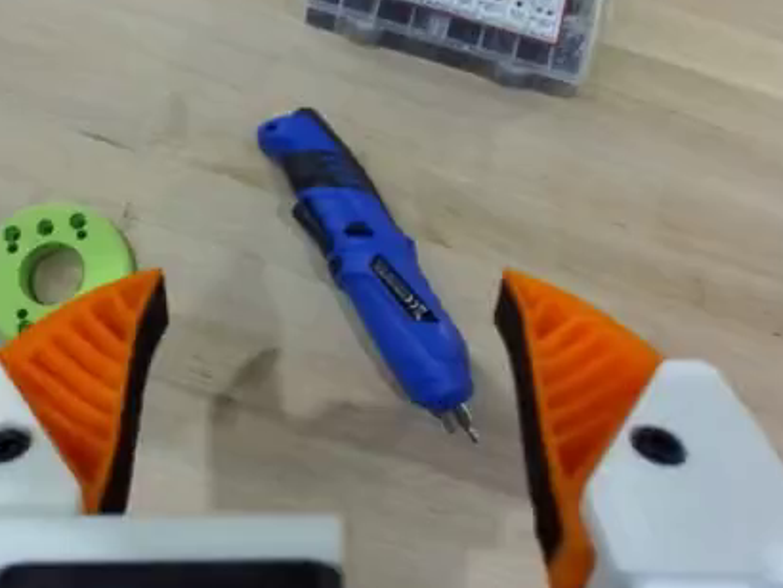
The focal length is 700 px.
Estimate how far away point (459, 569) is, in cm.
41.2
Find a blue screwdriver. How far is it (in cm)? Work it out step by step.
Position in the image: (373, 275)
Edges: (347, 295), (416, 253)
Size in the image = √((416 - 347)² + (295 - 253)²) = 81 px
Physical size ≈ 4.5 cm
Distance = focal length × physical size / size in the image = 700 × 4.5 / 81 = 38.9 cm
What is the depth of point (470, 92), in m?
0.482
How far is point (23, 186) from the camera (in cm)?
44.1
